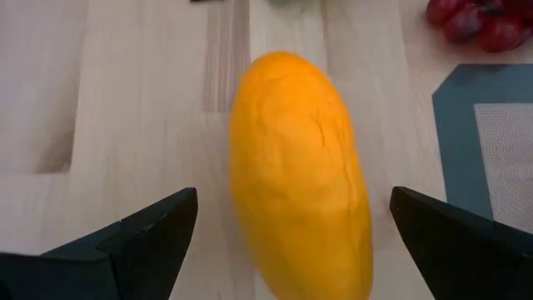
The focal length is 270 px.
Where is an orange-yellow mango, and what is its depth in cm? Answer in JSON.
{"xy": [301, 178], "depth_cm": 8.6}
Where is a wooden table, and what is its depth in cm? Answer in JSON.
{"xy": [109, 92], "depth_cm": 14.6}
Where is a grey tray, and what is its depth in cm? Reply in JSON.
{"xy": [454, 125], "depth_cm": 15.4}
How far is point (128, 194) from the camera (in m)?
0.137
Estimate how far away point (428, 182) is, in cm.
14.6
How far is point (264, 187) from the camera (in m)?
0.088
